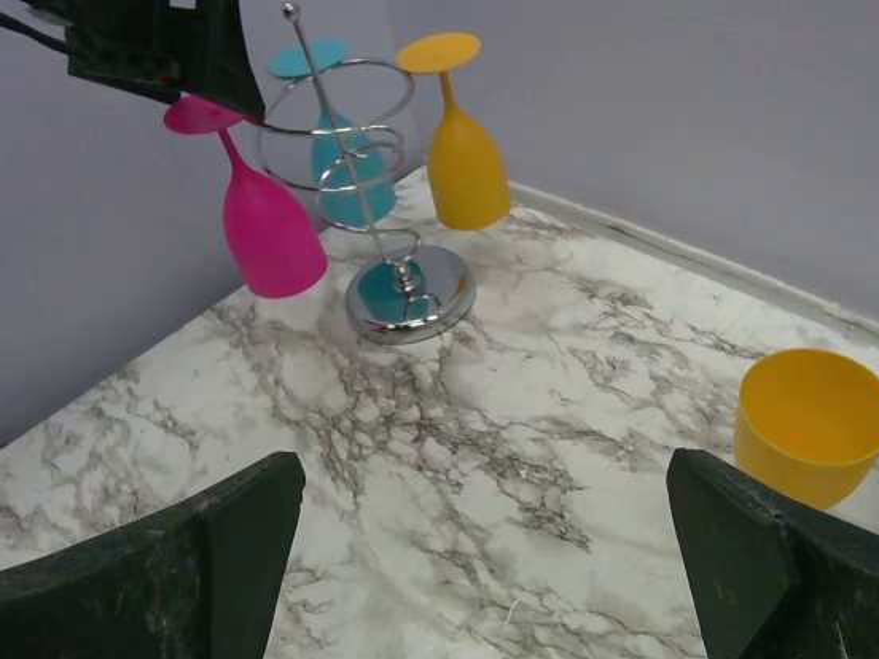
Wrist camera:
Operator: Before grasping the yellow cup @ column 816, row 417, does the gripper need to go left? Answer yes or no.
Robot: no
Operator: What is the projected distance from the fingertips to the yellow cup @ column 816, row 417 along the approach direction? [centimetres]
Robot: ~15.2cm
